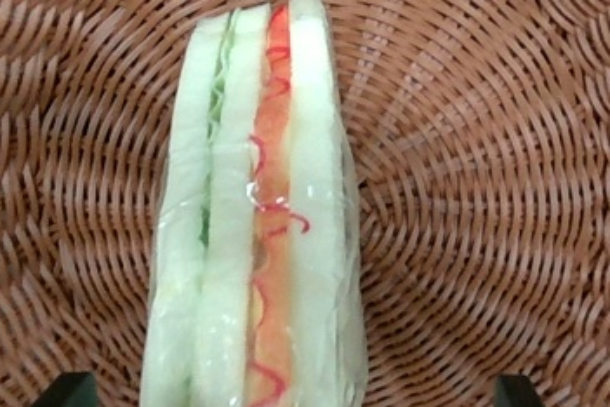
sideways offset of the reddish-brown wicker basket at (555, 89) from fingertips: 8.9 cm to the right
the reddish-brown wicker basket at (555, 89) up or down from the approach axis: Up
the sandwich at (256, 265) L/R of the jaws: Left
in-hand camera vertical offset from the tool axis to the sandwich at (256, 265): 2.6 cm up
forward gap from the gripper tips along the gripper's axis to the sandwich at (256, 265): 1.4 cm
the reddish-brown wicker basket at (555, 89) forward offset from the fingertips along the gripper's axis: 9.8 cm
